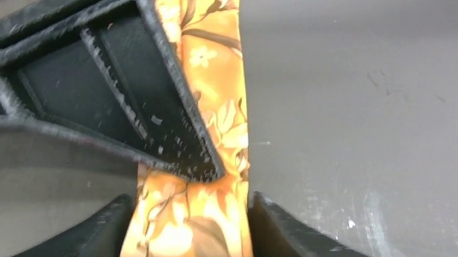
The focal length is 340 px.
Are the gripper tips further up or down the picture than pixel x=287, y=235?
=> up
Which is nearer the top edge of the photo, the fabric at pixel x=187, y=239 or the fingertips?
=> the fingertips
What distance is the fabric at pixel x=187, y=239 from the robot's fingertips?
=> 0.029 metres
